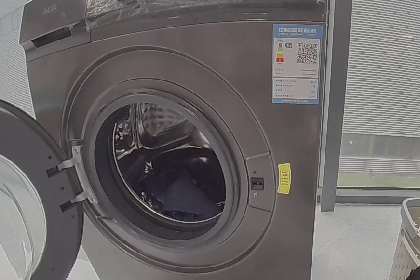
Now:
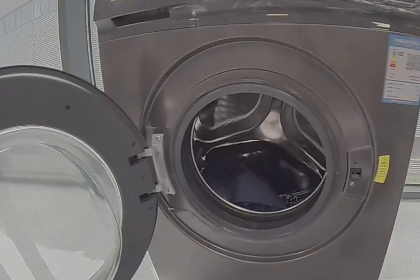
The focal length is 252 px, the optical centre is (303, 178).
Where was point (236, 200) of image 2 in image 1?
[164, 208]
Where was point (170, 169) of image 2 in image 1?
[92, 179]
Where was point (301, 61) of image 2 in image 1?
[184, 66]
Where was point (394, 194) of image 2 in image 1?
[304, 205]
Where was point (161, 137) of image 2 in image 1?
[79, 148]
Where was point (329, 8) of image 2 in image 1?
[203, 6]
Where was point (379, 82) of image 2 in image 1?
[267, 80]
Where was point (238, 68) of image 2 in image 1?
[130, 78]
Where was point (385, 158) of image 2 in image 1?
[285, 167]
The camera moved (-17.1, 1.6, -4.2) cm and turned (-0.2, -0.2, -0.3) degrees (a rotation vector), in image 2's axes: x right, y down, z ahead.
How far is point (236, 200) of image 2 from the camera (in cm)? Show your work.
Match in image 1: (164, 208)
Lens distortion: too large to triangulate
Depth ≈ 61.0 cm
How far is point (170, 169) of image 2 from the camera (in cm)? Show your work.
Match in image 1: (92, 179)
Lens distortion: too large to triangulate
Depth ≈ 46.7 cm
